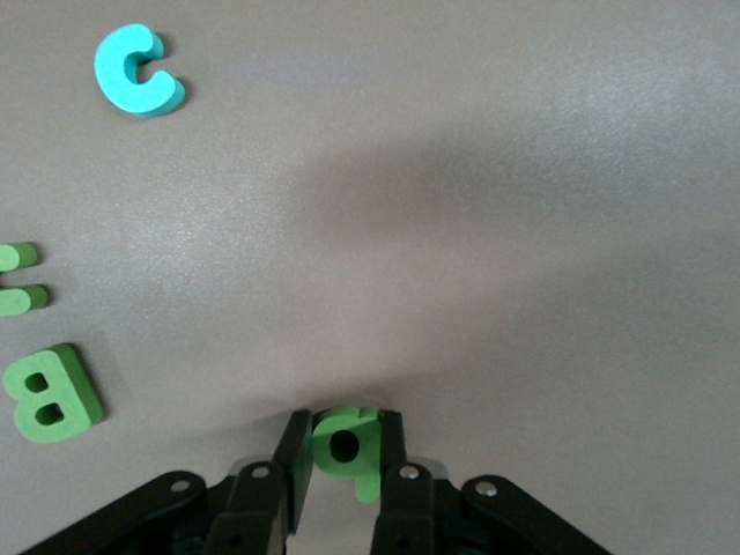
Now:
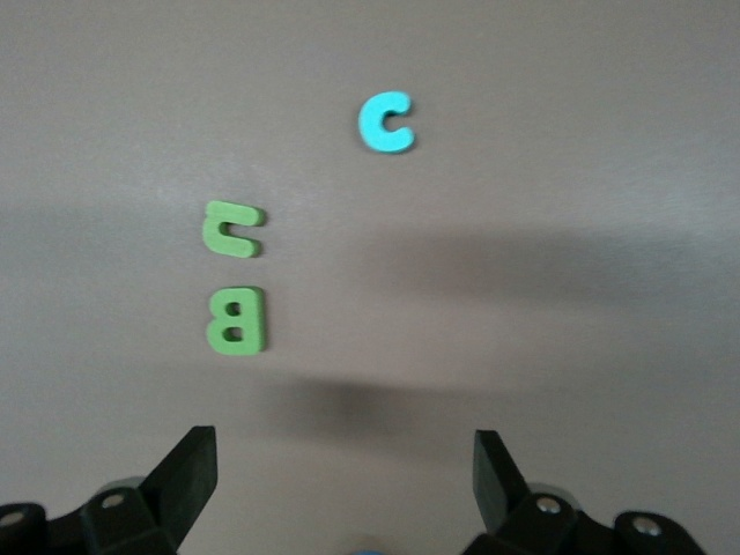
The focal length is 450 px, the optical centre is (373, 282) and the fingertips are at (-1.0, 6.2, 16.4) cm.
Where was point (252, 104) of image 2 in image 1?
out of view
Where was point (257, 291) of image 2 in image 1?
[60, 350]
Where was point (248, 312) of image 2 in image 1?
[58, 381]
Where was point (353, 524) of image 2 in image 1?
out of view
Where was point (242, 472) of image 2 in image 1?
out of view
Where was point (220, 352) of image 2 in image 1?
[41, 442]
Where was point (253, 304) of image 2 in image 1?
[61, 368]
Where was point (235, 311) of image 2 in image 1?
[41, 384]
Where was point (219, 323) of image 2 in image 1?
[25, 406]
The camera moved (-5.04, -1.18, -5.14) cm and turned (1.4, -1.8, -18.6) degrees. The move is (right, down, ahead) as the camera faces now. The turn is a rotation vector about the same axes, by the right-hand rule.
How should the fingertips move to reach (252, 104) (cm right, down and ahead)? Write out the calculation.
Same point in image 1: out of view, so can't triangulate
Depth by eye ≈ 20.0 cm
Right of the camera = (x − centre x) × depth / focal length = (252 − 373) × 20.0 / 450 = -5.4 cm
Down from the camera = (y − centre y) × depth / focal length = (104 − 282) × 20.0 / 450 = -7.9 cm
Offset = (right, down, depth) − fingertips = (-5.4, -7.9, 20.0) − (-1.0, 6.2, 16.4) = (-4.4, -14.1, 3.6) cm
Between the fingers? no
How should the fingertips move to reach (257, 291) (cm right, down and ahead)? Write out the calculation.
Same point in image 1: (60, 350)
Lens distortion: small
Without the rotation = (60, 350) rotated by (-1.4, 1.8, 18.6) degrees = (73, 260)
Disparity in x = 73 − 257 = -184 px
Pixels from centre = 73 − 373 = -300 px
Depth = (focal length × move right − pixels from centre × move ahead) / disparity = (450 × (-5.04) − (-300) × (-5.14)) / (-184) = (-2268 − 1542) / (-184) = -3810 / (-184) = 20.7 cm
Right of the camera = (x − centre x) × depth / focal length = (257 − 373) × 20.7 / 450 = -5.3 cm
Down from the camera = (y − centre y) × depth / focal length = (291 − 282) × 20.7 / 450 = 0.4 cm
Offset = (right, down, depth) − fingertips = (-5.3, 0.4, 20.7) − (-1.0, 6.2, 16.4) = (-4.3, -5.8, 4.3) cm
Between the fingers? no
